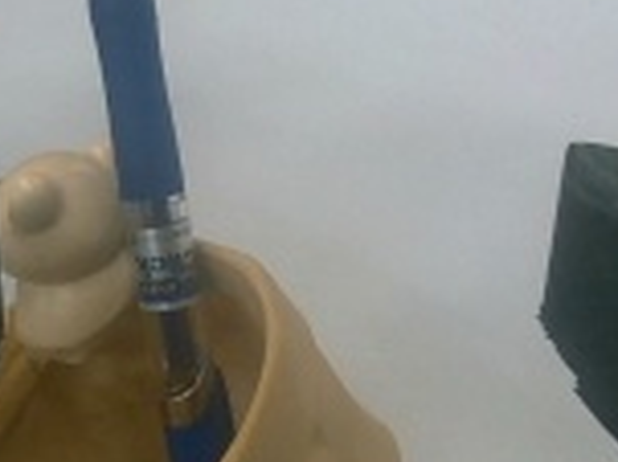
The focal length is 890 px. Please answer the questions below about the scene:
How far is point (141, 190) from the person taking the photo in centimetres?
15.5

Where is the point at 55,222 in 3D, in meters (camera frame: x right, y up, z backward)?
(-0.044, 0.001, -0.151)

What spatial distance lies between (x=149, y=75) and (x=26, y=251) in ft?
0.124

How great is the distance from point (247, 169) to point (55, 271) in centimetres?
14.9

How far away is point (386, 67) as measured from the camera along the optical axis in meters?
0.316

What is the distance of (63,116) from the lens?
0.358 meters

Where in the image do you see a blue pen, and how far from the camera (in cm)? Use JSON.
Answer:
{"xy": [157, 214], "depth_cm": 15.6}

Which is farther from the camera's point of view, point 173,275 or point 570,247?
point 173,275

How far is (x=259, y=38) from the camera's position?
1.161 feet

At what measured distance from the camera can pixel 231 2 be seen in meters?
0.381

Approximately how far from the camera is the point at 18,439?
175mm

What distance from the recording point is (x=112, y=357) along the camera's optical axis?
18.4 centimetres

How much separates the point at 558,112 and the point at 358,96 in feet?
0.224

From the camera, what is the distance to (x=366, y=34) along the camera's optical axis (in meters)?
0.333

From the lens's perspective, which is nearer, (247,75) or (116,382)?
(116,382)

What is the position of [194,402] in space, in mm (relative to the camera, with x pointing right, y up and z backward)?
(-22, -32, -165)

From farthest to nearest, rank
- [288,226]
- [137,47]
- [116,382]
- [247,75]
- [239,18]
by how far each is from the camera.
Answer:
[239,18] > [247,75] > [288,226] > [116,382] > [137,47]

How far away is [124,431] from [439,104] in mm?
153
